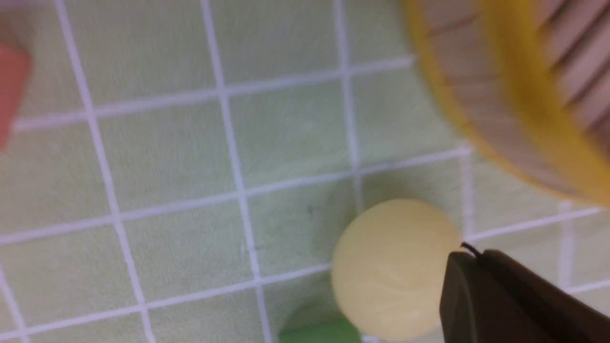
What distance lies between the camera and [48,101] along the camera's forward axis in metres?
0.15

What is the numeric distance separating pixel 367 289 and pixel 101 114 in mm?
117

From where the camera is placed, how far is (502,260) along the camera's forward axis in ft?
0.35

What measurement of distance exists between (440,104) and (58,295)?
0.17 meters

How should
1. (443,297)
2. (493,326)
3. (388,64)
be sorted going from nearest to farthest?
(493,326), (443,297), (388,64)

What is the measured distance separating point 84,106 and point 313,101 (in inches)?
3.32

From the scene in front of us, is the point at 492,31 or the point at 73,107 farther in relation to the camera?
the point at 73,107

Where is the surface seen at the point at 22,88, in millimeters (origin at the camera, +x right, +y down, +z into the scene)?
(-100, -31, 152)

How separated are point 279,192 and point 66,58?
0.09 meters

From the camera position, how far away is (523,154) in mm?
152

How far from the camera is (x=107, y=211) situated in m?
0.17

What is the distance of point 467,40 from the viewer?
0.14 meters

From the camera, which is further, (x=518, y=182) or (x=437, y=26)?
(x=518, y=182)

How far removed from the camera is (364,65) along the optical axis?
168 mm

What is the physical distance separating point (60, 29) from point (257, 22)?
0.222 ft

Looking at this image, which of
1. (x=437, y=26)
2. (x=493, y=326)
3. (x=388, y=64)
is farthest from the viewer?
(x=388, y=64)

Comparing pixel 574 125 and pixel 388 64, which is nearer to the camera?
pixel 574 125

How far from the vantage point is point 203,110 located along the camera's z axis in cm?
16.4

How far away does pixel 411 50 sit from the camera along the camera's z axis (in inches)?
6.66

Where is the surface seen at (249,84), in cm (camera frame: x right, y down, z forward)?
(-2.2, -3.5, 16.4)

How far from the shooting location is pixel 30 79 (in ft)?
0.50

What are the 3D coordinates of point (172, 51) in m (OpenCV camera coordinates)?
(-0.049, -0.046, 0.157)

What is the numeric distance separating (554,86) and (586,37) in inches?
1.92
